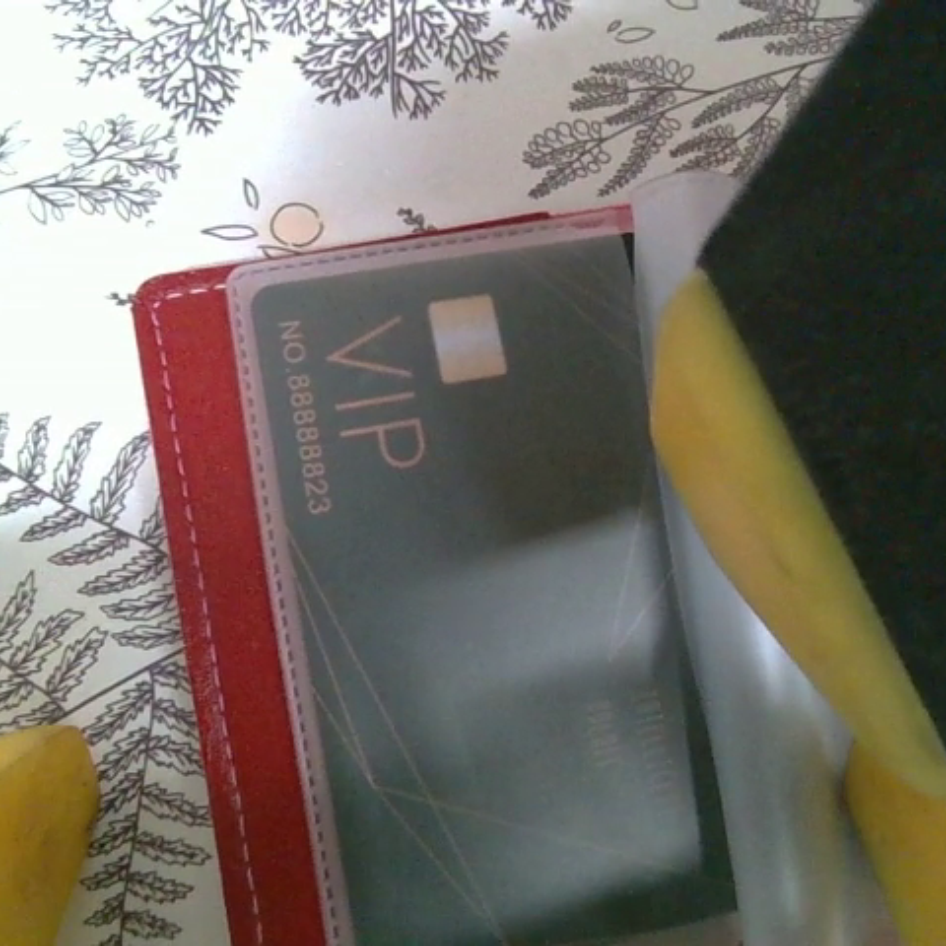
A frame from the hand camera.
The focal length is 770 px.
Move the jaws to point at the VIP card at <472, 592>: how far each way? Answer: 0.0 centimeters left, then 1.7 centimeters up.
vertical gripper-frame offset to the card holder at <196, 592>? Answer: 1.7 centimeters up.
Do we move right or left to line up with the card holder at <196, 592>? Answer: Left.
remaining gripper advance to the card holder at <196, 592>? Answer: Approx. 1.0 centimeters.
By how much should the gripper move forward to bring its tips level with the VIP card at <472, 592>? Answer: Approx. 1.0 centimeters.
